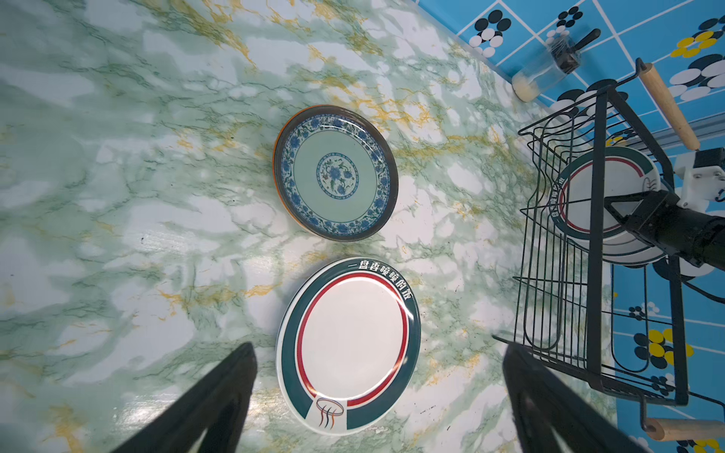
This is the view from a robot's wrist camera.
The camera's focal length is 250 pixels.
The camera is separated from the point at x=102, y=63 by 0.24 m.
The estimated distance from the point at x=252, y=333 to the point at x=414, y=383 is 0.23 m.
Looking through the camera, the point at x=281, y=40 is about 0.32 m away.
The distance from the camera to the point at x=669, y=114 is 0.43 m.
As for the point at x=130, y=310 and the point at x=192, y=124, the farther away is the point at x=192, y=124.
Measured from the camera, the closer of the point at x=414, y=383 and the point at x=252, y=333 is the point at x=252, y=333.
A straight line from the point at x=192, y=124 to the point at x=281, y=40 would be 0.15 m long.
